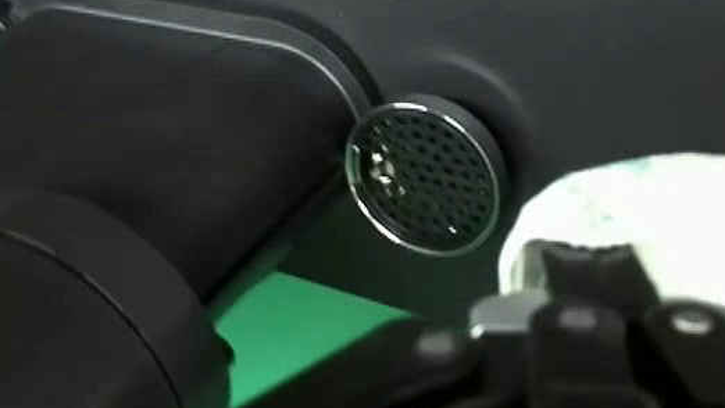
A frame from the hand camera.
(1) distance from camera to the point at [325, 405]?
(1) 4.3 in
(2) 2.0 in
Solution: (1)
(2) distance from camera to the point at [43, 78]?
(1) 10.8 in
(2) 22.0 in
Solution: (2)
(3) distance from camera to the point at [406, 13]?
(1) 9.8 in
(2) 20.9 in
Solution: (2)
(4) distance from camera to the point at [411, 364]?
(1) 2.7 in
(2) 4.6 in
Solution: (2)
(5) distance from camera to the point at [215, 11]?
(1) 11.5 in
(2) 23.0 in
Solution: (2)
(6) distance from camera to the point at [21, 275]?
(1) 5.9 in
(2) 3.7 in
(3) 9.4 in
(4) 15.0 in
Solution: (4)
